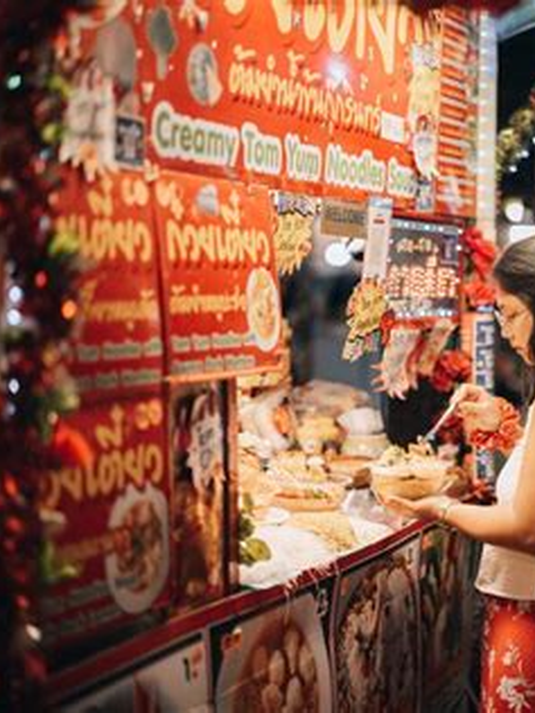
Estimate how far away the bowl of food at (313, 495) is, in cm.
455.9
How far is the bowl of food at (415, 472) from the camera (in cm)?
430.9
